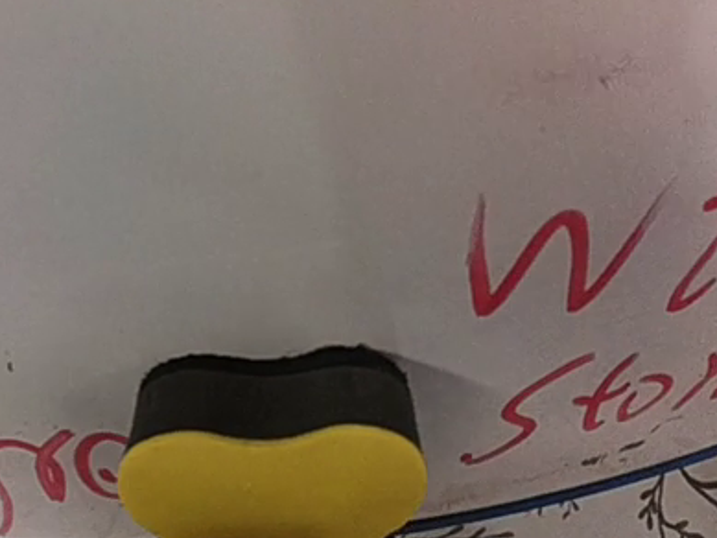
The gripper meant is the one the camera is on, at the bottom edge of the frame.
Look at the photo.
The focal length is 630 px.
Q: Could you tell me how far to the left or right the board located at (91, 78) is from the fingers?
A: Left 1.8 cm.
Q: From the gripper's perspective, how far above or below its aim is the board?
[A] down 7.5 cm
[B] up 7.5 cm
A: [B]
